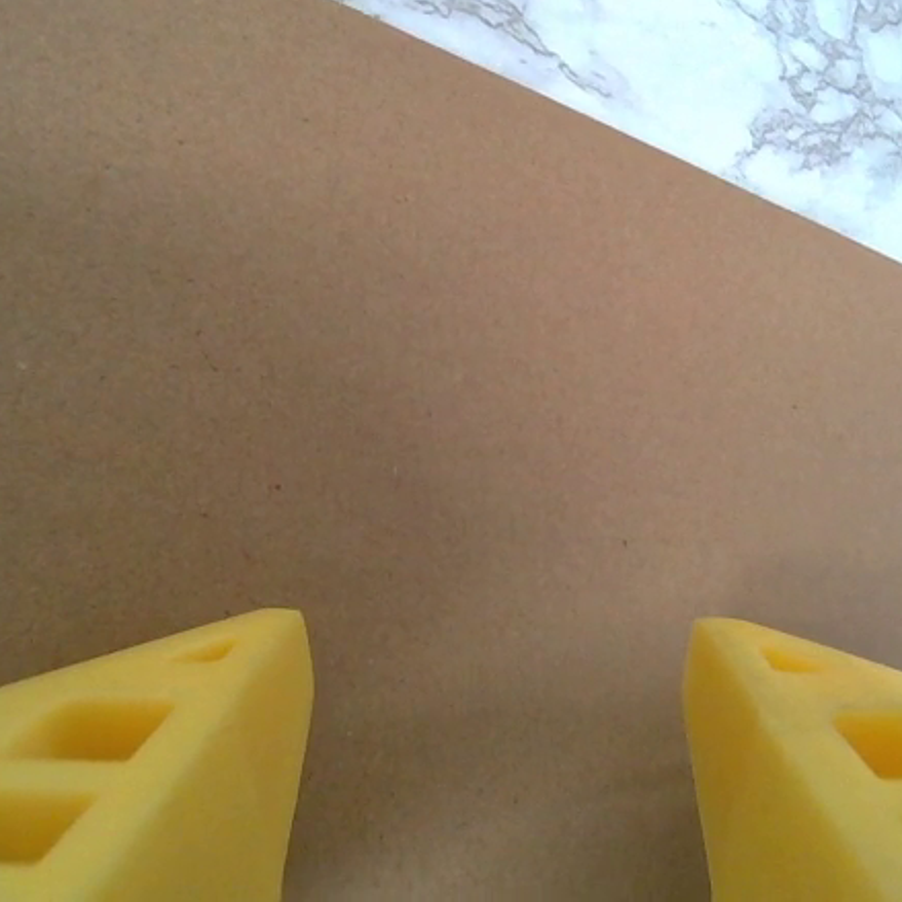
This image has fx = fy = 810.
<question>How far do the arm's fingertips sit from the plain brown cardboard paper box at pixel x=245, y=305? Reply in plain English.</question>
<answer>From the fingertips, the distance to the plain brown cardboard paper box at pixel x=245, y=305 comes to 6.2 cm.</answer>
